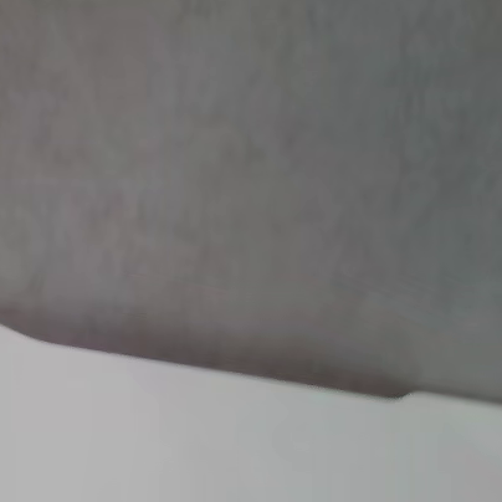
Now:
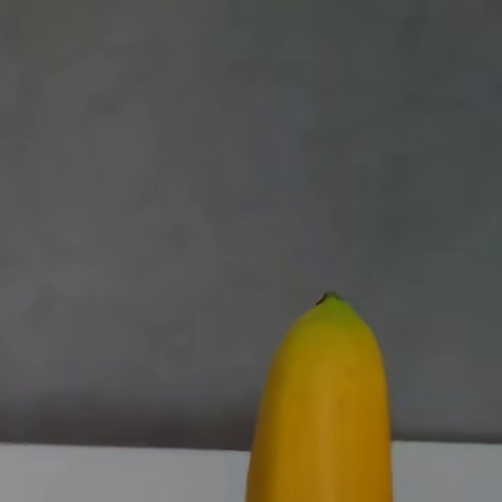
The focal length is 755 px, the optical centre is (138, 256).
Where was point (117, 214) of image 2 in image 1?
[200, 117]
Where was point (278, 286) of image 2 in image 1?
[339, 220]
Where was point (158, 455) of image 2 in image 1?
[198, 375]
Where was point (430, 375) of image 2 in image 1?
[461, 334]
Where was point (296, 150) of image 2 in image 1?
[386, 78]
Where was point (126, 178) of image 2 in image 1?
[217, 79]
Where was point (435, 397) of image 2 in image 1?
[461, 356]
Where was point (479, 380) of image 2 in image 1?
out of view
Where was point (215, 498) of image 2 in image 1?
[256, 422]
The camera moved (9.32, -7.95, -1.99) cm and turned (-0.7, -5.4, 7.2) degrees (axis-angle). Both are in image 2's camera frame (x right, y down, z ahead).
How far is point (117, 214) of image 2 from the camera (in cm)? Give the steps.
In image 1: (200, 117)
Lens distortion: small
Without the rotation = (200, 117) rotated by (0.7, 5.4, -7.2) degrees = (254, 95)
Shift in x = 254 - 117 = 137 px
Pixels from centre = 254 - 138 = 116 px
Depth = (focal length * move right - pixels from centre * move ahead) / shift = (755 * 9.32 - 116 * (-1.99)) / 137 = (7036.6 - (-230.84)) / 137 = 7267.44 / 137 = 53.0 cm
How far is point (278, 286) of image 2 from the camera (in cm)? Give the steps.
In image 1: (339, 220)
Lens distortion: small
Without the rotation = (339, 220) rotated by (0.7, 5.4, -7.2) degrees = (410, 179)
Shift in x = 410 - 278 = 132 px
Pixels from centre = 410 - 138 = 272 px
Depth = (focal length * move right - pixels from centre * move ahead) / shift = (755 * 9.32 - 272 * (-1.99)) / 132 = (7036.6 - (-541.28)) / 132 = 7577.88 / 132 = 57.4 cm
